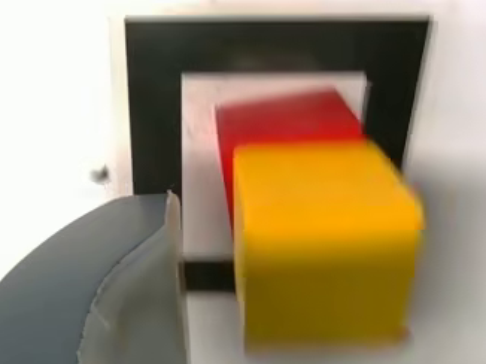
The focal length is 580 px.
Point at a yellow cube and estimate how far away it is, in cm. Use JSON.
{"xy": [330, 223], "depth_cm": 13.3}
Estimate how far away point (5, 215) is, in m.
0.222
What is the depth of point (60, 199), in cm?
21.8
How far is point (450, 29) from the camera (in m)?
0.183
